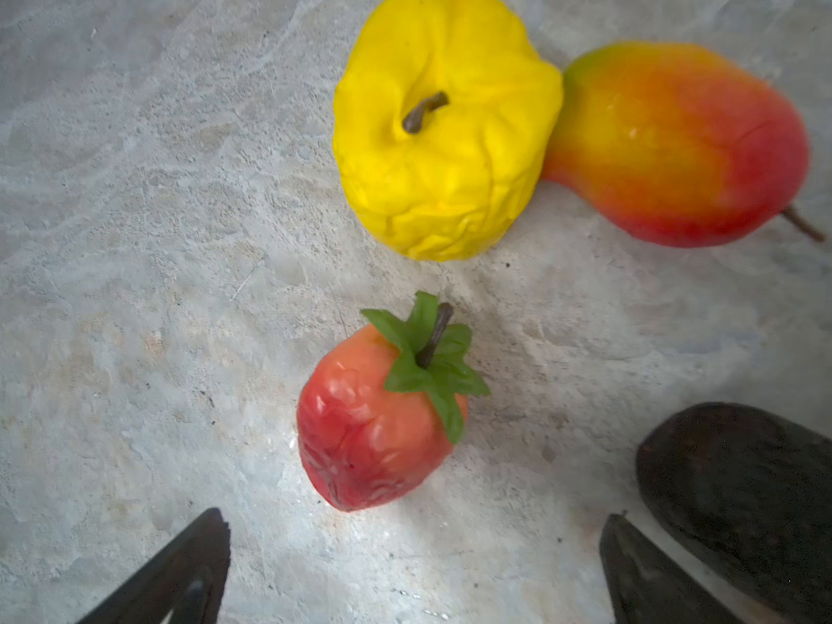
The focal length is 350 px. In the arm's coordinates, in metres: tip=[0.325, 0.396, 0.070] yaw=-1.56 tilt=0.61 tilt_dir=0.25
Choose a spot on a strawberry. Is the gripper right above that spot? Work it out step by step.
Strawberry: pixel (371, 427)
Where the gripper would land: (446, 473)
Gap right in the image ~ -0.017 m
Gap up in the image ~ 0.023 m
Image right, in the arm's axes = (cos(yaw), sin(yaw)) = (cos(-1.56), sin(-1.56)) = (0.011, -1.000)
Image up, in the arm's axes = (-sin(yaw), cos(yaw)) = (1.000, 0.011)
Move = gap right * image right + gap up * image up = -0.017 * (0.011, -1.000) + 0.023 * (1.000, 0.011) = (0.023, 0.017) m
Target = tip + move = (0.325, 0.396) + (0.023, 0.017) = (0.348, 0.413) m
Length of the move = sqrt(0.023**2 + 0.017**2) = 0.029 m
Lined up (within 0.02 m)? 0.029 >= 0.02, so no
